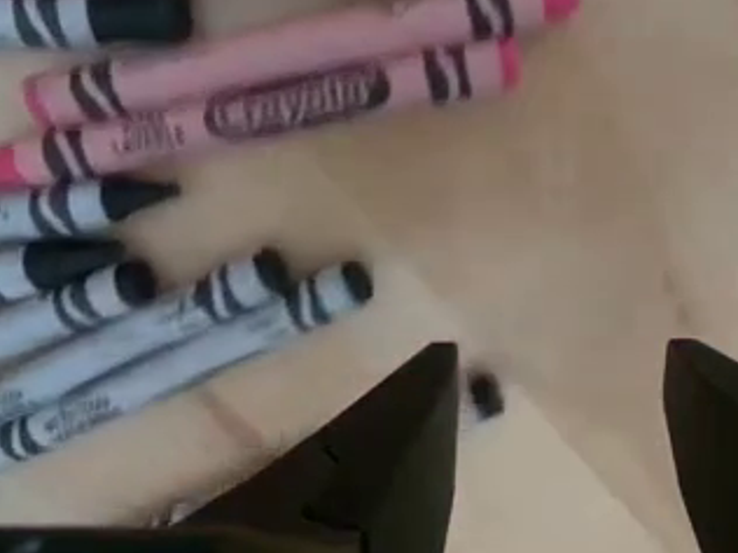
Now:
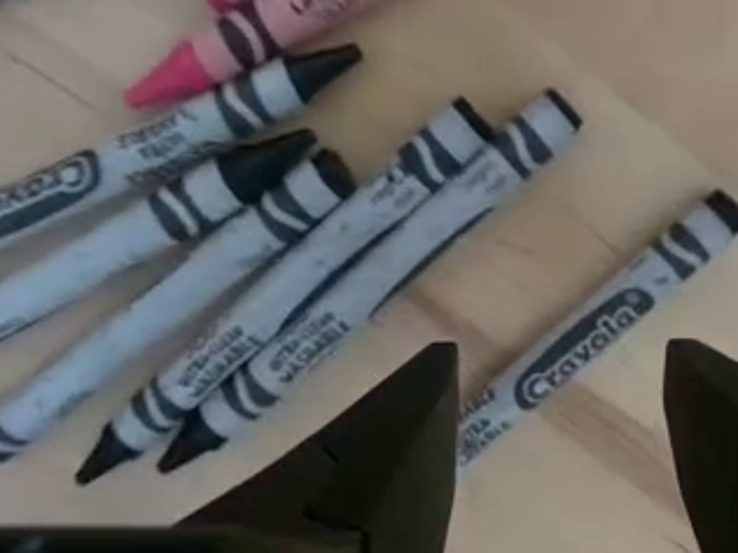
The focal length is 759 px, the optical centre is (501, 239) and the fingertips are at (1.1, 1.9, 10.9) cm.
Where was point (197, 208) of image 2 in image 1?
out of view
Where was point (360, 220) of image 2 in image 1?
[147, 331]
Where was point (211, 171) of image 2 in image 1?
[15, 258]
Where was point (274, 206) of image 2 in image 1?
[69, 300]
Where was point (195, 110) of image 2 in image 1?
[8, 206]
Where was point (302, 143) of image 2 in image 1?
[108, 253]
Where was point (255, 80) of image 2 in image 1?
[69, 194]
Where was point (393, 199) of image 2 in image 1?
[180, 322]
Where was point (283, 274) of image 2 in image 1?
[68, 357]
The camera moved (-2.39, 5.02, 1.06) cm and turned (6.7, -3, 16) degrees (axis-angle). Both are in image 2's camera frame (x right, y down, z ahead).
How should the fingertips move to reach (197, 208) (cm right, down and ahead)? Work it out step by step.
In image 1: out of view, so can't triangulate
Depth ≈ 11.7 cm
Right of the camera = (x - centre x) × depth / focal length = (197 - 501) × 11.7 / 759 = -4.7 cm
Down from the camera = (y - centre y) × depth / focal length = (208 - 239) × 11.7 / 759 = -0.5 cm
Offset = (right, down, depth) - fingertips = (-4.7, -0.5, 11.7) - (1.1, 1.9, 10.9) = (-5.8, -2.4, 0.8) cm
If I closed now, would that point be between the fingertips? no
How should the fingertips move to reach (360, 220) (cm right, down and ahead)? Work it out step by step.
In image 1: (147, 331)
Lens distortion: small
With the camera's turn undone = (147, 331) rotated by (-6.7, 3, -16) degrees = (236, 509)
Parallax in y = 509 - 220 = 289 px
Pixels from centre = 509 - 239 = 270 px
Depth = (focal length × move down - pixels from centre × move ahead) / parallax = (759 × 5.02 - 270 × 1.06) / 289 = (3810.18 - 286.2) / 289 = 3523.98 / 289 = 12.2 cm
Right of the camera = (x - centre x) × depth / focal length = (360 - 501) × 12.2 / 759 = -2.3 cm
Down from the camera = (y - centre y) × depth / focal length = (220 - 239) × 12.2 / 759 = -0.3 cm
Offset = (right, down, depth) - fingertips = (-2.3, -0.3, 12.2) - (1.1, 1.9, 10.9) = (-3.4, -2.2, 1.3) cm
If I closed now, would that point be between the fingertips? no
